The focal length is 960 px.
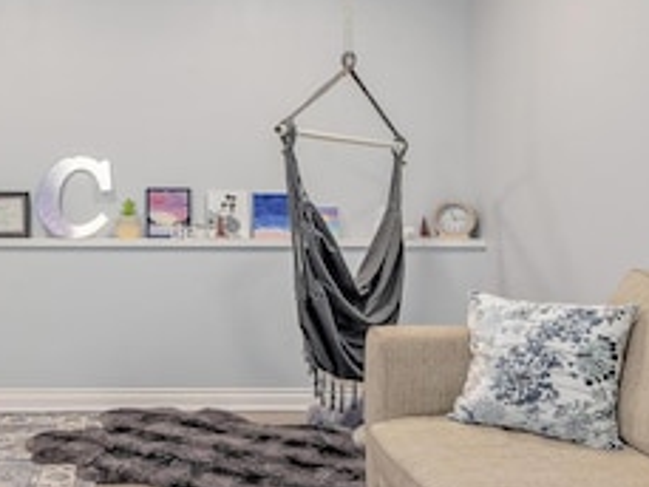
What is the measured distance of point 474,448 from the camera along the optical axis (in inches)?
100

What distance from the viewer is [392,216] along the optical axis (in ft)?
13.5

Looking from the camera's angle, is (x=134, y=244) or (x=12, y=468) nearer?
(x=12, y=468)

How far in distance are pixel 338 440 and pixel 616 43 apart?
69.8 inches

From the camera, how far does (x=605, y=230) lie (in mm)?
3648

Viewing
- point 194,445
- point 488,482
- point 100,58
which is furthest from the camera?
point 100,58

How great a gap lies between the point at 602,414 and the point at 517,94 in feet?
6.46

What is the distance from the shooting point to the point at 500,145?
4.54 metres

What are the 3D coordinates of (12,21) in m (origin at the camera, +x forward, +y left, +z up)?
(4.40, 1.49, 1.08)

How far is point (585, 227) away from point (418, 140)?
1242mm

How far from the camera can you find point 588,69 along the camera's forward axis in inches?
146

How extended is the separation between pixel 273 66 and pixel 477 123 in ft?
3.25

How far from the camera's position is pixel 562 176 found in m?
3.96

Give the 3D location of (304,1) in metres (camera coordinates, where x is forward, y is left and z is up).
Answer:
(4.70, 0.11, 1.18)

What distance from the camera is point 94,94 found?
14.8 feet

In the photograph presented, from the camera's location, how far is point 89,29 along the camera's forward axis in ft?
14.7

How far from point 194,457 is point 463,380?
3.90 feet

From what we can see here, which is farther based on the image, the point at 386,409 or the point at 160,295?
the point at 160,295

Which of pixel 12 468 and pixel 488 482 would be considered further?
pixel 12 468

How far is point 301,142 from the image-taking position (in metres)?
4.76

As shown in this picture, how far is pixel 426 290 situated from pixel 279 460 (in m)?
1.36

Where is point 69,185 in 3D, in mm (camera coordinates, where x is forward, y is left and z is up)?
(4490, 1225, 279)

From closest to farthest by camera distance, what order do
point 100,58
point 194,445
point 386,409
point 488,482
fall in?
point 488,482
point 386,409
point 194,445
point 100,58
